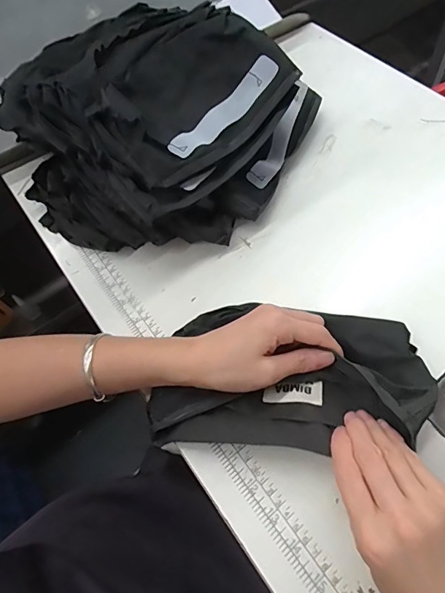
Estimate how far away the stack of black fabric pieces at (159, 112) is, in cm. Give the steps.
Edge pixels: (0, 112), (319, 110)
True span ≈ 35.7 cm
Apparent span = √((319 − 0)² + (112 − 110)²) = 319 px
Focal length ≈ 410 px
Depth = focal length × true span / apparent span = 410 × 35.7 / 319 = 45.9 cm
